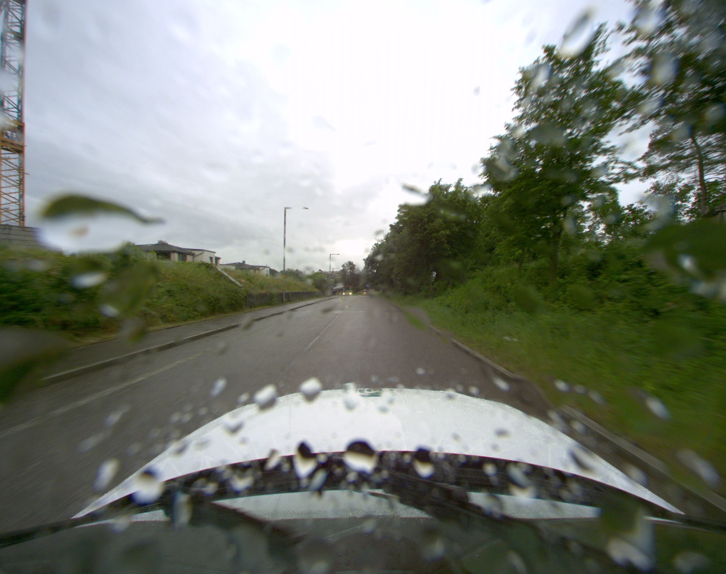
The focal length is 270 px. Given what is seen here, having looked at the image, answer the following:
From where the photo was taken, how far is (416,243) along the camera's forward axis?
19.2 meters

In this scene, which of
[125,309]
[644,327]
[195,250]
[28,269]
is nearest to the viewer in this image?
[644,327]

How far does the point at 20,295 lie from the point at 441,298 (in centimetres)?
1565

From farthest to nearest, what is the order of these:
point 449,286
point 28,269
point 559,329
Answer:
point 449,286
point 28,269
point 559,329

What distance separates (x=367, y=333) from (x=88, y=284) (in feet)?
25.1

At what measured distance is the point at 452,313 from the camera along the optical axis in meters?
11.4

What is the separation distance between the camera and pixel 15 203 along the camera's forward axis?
60.8 ft

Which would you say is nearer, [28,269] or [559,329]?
[559,329]

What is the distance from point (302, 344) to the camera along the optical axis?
23.1 ft

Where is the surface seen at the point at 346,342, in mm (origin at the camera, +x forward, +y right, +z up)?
(7041, -551, -1470)

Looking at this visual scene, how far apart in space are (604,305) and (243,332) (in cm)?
983

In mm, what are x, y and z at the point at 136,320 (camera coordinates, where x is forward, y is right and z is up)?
(8616, -7331, -1110)

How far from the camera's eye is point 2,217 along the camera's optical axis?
59.3ft

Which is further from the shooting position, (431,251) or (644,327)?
(431,251)

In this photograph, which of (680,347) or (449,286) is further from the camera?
(449,286)

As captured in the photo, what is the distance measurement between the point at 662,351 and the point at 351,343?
5583 millimetres

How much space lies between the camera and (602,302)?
19.4 feet

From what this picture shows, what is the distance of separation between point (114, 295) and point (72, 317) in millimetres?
1406

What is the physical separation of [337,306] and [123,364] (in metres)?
15.4

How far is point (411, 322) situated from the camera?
10.7 meters

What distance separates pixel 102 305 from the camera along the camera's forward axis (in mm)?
7737

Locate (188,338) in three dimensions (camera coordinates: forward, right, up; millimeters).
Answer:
(8101, -5356, -1557)

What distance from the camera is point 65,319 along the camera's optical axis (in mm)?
6654
